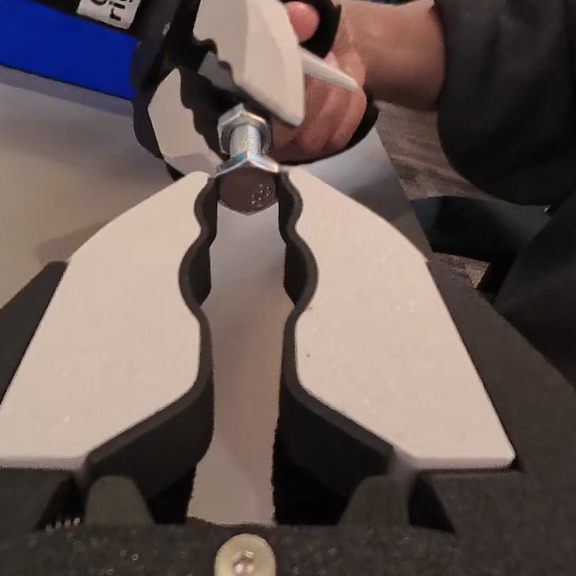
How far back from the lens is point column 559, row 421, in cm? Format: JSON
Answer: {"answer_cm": 7.3}
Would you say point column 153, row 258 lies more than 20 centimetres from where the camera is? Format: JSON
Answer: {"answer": false}
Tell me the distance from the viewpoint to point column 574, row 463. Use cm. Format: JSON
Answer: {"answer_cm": 6.9}
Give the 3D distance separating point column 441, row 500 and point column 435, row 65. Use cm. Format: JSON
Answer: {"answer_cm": 37.6}
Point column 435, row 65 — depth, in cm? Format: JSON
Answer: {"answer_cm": 37.2}
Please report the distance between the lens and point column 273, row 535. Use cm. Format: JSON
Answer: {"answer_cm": 5.6}
